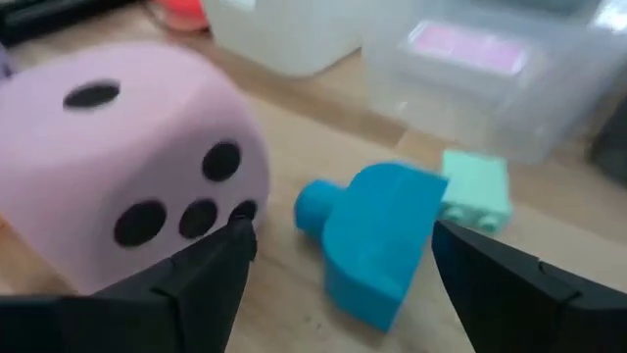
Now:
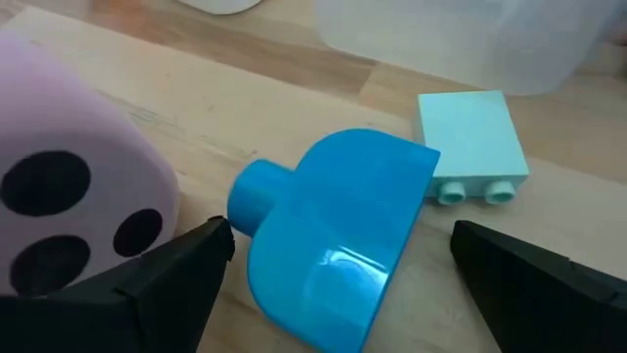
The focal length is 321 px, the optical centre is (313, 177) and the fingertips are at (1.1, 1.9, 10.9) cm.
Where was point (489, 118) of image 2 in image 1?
[489, 171]
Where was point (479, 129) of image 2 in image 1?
[481, 178]
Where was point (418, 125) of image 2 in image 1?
[440, 171]
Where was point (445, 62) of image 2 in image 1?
[458, 130]
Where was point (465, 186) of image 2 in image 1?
[463, 213]
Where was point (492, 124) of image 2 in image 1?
[490, 175]
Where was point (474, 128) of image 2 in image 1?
[478, 176]
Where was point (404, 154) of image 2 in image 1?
[421, 180]
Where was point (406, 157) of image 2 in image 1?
[422, 182]
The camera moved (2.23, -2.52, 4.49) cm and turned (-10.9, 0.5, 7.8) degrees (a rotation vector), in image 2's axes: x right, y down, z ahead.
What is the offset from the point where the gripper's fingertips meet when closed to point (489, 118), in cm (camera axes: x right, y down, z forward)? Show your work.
Same point in image 1: (489, 171)
Lens distortion: small
Corrected for the turn = (489, 171) rotated by (10.9, -0.5, -7.8) degrees = (484, 85)
Parallax in y = 85 - 118 = -33 px
Pixels from centre = 85 - 177 = -92 px
Depth = (focal length × move down - pixels from centre × move ahead) / parallax = (321 × (-2.52) - (-92) × 4.49) / (-33) = (-808.92 - (-413.08)) / (-33) = -395.84 / (-33) = 12.0 cm
Right of the camera = (x - centre x) × depth / focal length = (489 - 313) × 12.0 / 321 = 6.6 cm
Down from the camera = (y - centre y) × depth / focal length = (118 - 177) × 12.0 / 321 = -2.2 cm
From the fingertips = (right, down, depth) - fingertips = (6.6, -2.2, 12.0) - (1.1, 1.9, 10.9) = (5.5, -4.1, 1.1) cm
Is that point where the fingertips would close? no
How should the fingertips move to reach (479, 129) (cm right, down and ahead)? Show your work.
Same point in image 1: (481, 178)
Lens distortion: small
Corrected for the turn = (481, 178) rotated by (10.9, -0.5, -7.8) degrees = (476, 93)
Parallax in y = 93 - 129 = -36 px
Pixels from centre = 93 - 177 = -84 px
Depth = (focal length × move down - pixels from centre × move ahead) / parallax = (321 × (-2.52) - (-84) × 4.49) / (-36) = (-808.92 - (-377.16)) / (-36) = -431.76 / (-36) = 12.0 cm
Right of the camera = (x - centre x) × depth / focal length = (479 - 313) × 12.0 / 321 = 6.2 cm
Down from the camera = (y - centre y) × depth / focal length = (129 - 177) × 12.0 / 321 = -1.8 cm
From the fingertips = (right, down, depth) - fingertips = (6.2, -1.8, 12.0) - (1.1, 1.9, 10.9) = (5.1, -3.7, 1.1) cm
Is that point where the fingertips would close? no
